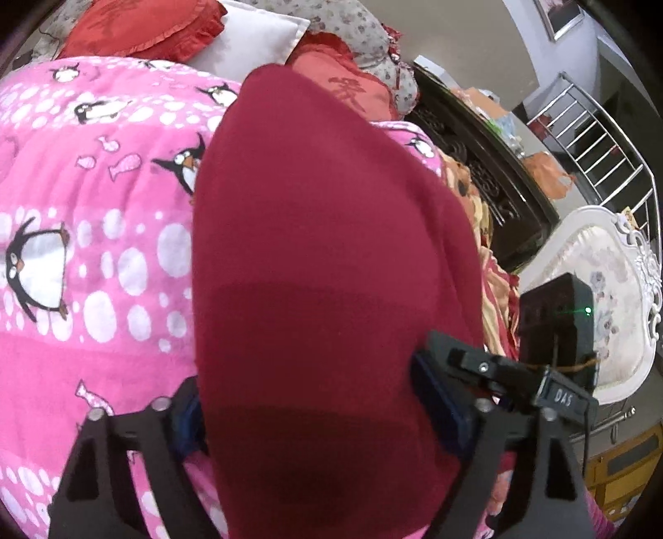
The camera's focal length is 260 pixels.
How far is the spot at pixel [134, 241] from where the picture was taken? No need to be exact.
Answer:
Measured from the camera, the spot at pixel [134, 241] is 9 cm away.
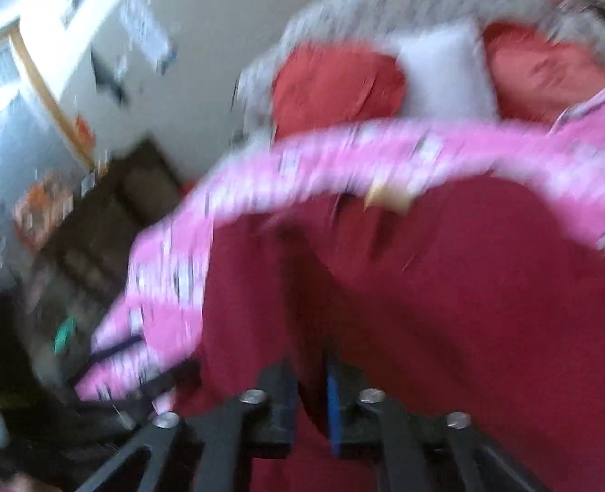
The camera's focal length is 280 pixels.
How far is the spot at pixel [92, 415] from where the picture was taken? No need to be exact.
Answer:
Measured from the camera, the spot at pixel [92, 415] is 10 cm away.
